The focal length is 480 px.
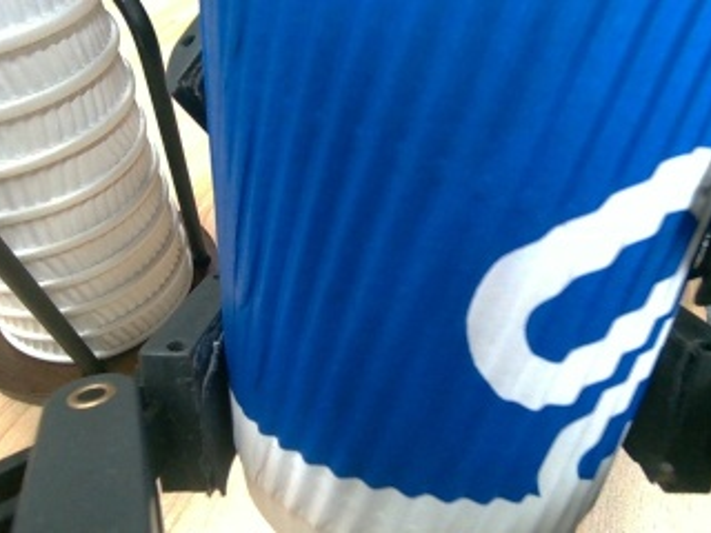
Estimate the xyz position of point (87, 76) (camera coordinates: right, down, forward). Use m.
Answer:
(-0.071, -0.050, 0.128)

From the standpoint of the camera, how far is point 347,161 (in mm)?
44

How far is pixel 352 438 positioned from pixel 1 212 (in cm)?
12.5

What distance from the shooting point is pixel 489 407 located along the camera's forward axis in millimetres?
53

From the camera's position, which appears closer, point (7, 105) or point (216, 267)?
point (7, 105)

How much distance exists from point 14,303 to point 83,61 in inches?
3.35

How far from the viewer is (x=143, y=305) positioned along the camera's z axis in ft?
0.610

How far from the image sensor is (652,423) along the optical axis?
0.074 m

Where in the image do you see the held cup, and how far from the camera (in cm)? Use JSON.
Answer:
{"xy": [365, 265], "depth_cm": 4.8}

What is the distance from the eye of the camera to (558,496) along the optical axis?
0.202ft

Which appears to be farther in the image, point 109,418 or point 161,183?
point 161,183

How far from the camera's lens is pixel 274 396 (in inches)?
2.36

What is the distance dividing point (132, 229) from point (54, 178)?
0.111ft

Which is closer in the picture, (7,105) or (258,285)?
(258,285)

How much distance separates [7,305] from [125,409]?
13.3 centimetres

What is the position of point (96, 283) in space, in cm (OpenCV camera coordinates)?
(-8.7, 0.6, 16.4)

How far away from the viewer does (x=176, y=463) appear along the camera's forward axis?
0.071m

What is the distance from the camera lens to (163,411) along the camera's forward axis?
0.069m
